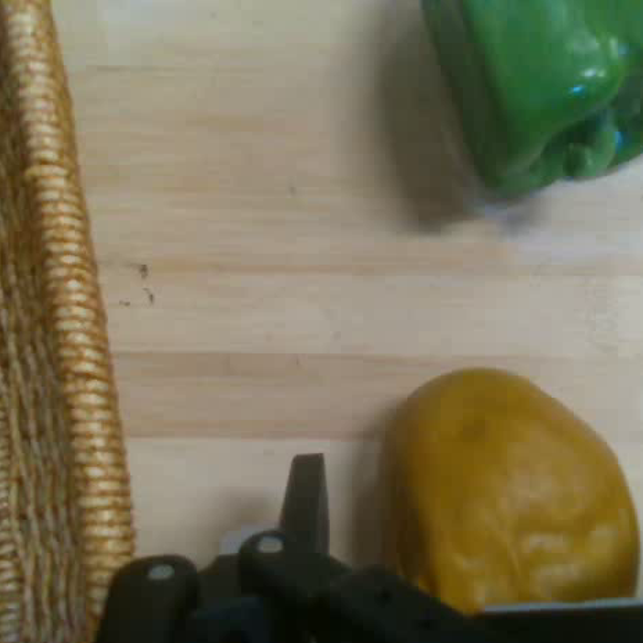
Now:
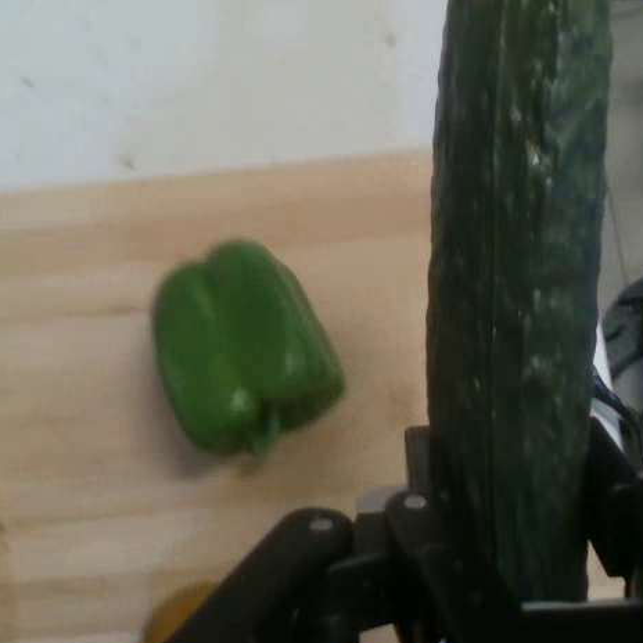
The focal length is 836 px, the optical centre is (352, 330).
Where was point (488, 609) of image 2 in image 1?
on the gripper
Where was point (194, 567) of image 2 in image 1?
[432, 357]
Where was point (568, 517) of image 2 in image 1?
out of view
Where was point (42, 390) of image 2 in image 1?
[209, 78]
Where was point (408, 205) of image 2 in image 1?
out of view
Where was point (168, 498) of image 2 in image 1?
[394, 254]
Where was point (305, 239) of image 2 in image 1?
out of view
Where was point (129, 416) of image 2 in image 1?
[339, 131]
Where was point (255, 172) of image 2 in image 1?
out of view
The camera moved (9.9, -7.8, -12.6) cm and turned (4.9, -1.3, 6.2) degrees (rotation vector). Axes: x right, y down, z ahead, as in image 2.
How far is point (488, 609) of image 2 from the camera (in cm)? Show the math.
Match in image 1: it moves with the camera, so can't triangulate
Depth: about 10.3 cm
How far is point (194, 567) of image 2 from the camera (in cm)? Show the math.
Match in image 1: (432, 357)
Lens distortion: small
Without the rotation = (432, 357) rotated by (-4.9, 1.3, -6.2) degrees = (458, 419)
Shift in x = 458 - 194 = 264 px
Pixels from centre = 458 - 352 = 106 px
Depth = (focal length * move right - pixels from centre * move ahead) / shift = (836 * 9.9 - 106 * (-12.6)) / 264 = (8276.4 - (-1335.6)) / 264 = 9612 / 264 = 36.4 cm
